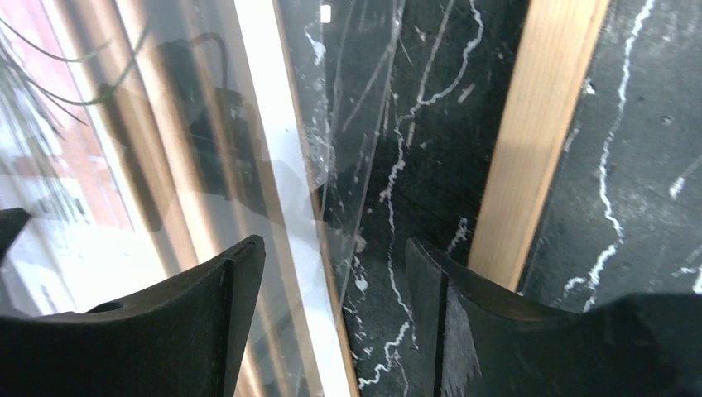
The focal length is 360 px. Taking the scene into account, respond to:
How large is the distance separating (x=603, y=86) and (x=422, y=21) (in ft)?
0.193

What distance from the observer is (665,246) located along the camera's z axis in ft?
0.382

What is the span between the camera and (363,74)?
0.435 feet

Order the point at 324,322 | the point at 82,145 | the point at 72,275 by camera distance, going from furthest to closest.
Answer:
1. the point at 72,275
2. the point at 82,145
3. the point at 324,322

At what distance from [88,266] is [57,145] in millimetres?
91

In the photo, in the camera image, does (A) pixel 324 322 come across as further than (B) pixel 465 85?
Yes

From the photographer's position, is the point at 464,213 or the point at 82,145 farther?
the point at 82,145

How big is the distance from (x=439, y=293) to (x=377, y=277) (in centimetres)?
7.2

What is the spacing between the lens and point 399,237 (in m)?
0.154

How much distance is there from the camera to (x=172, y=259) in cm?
21.3

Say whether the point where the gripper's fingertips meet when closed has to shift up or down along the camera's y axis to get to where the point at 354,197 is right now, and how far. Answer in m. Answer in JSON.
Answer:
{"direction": "up", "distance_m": 0.020}

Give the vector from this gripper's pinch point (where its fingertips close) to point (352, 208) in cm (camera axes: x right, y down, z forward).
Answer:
(0.8, -1.5, 0.7)

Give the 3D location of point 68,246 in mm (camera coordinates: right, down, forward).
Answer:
(-204, 32, 255)

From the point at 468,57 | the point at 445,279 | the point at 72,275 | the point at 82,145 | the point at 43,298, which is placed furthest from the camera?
the point at 43,298

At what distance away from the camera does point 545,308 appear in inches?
2.91

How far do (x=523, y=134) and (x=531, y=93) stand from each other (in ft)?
0.040

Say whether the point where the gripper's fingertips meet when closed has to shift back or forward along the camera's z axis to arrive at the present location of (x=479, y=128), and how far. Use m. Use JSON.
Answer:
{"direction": "back", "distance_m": 0.025}

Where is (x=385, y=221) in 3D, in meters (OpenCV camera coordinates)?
(0.014, 0.008, 0.153)

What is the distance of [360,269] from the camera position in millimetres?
168

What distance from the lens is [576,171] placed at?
0.118 metres

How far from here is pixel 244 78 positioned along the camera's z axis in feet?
0.483

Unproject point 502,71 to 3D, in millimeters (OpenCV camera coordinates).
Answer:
(49, -42, 115)

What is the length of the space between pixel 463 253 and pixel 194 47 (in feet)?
0.463

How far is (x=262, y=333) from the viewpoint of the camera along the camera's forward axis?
207mm

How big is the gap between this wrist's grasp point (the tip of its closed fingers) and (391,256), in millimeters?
28

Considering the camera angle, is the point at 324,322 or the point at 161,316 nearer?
the point at 161,316

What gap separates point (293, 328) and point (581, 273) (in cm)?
14.0
